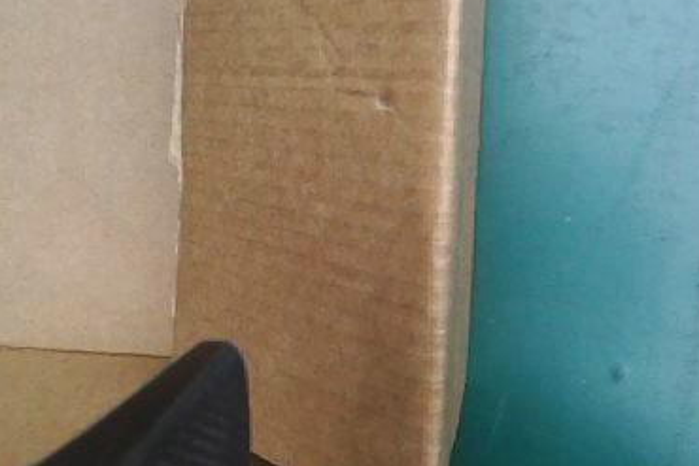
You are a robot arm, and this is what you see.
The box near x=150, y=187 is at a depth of 0.271 m.
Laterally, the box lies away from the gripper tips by 0.096 m to the left.
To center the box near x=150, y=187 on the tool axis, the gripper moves 0.096 m to the left and 0.028 m down.
